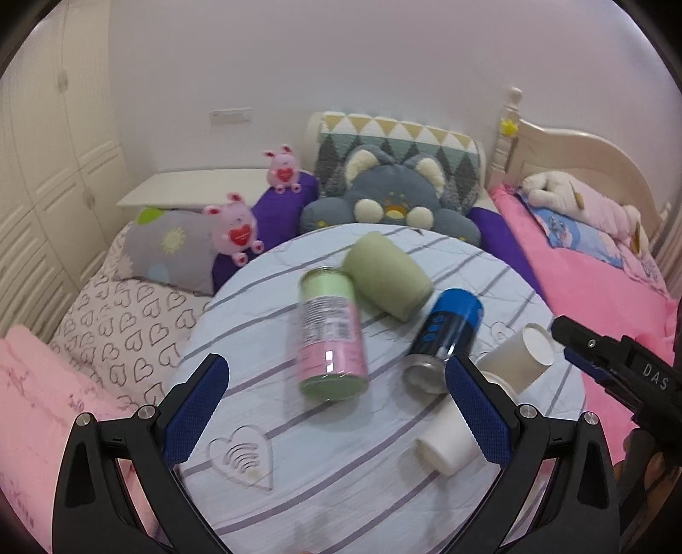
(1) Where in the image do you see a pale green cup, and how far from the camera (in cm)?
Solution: (386, 275), 28.9 cm
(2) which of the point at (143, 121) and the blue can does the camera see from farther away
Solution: the point at (143, 121)
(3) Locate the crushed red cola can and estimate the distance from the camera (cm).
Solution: can't see any crushed red cola can
